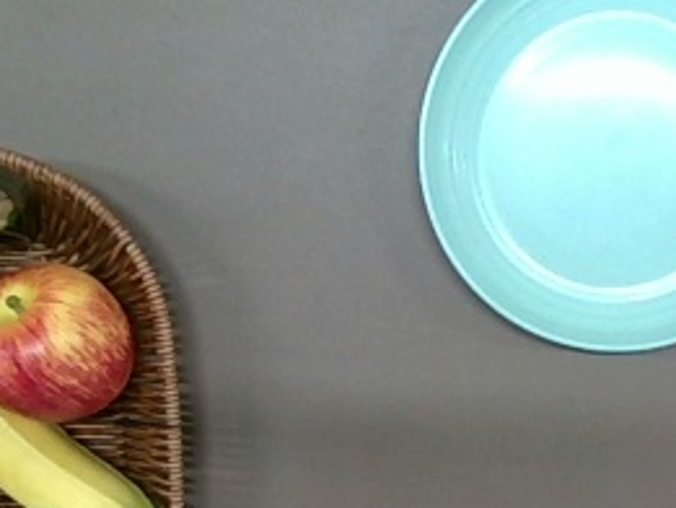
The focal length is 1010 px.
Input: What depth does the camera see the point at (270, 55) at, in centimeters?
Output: 53.3cm from the camera.
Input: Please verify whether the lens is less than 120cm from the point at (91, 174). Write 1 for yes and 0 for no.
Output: 1
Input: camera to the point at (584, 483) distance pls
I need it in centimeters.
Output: 51.8cm from the camera.
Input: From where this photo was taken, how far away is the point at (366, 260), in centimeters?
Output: Maybe 53.1cm.
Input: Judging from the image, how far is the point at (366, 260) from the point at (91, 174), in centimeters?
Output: 14.6cm or so.
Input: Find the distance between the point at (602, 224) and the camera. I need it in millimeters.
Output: 506mm.
